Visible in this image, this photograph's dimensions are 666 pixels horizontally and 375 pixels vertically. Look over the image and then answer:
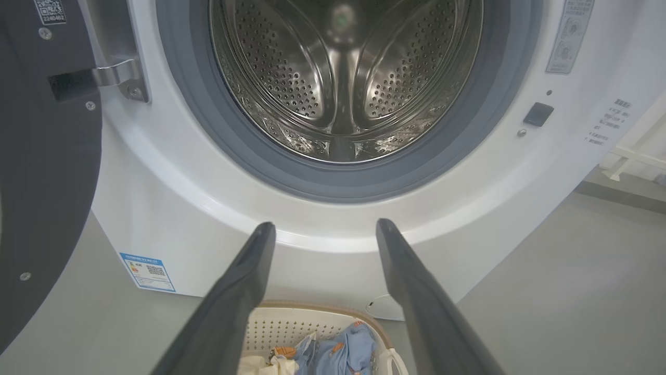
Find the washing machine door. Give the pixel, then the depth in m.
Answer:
(47,182), 0.173 m

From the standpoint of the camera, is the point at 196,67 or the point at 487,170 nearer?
the point at 196,67

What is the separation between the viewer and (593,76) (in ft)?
0.712

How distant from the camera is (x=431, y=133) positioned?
0.298 m

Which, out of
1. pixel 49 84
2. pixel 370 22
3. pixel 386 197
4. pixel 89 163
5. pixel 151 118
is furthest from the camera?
pixel 370 22

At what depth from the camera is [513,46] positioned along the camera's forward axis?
21.0 centimetres

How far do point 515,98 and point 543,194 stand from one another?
0.419 feet

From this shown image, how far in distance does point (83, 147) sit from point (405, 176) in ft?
0.989

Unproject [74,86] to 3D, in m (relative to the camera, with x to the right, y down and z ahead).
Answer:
(-0.186, -0.070, 0.176)

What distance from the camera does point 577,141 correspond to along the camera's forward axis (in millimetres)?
248

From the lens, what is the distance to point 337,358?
0.347m

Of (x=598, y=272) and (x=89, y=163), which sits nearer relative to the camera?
(x=89, y=163)

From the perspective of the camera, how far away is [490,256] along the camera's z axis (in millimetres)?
367

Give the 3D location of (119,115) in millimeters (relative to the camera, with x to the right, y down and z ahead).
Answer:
(-207, -65, 243)

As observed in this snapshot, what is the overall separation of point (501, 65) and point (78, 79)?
34.3 cm

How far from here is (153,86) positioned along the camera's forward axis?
23.2 centimetres

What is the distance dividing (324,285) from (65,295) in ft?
1.488

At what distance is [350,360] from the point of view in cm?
33.5
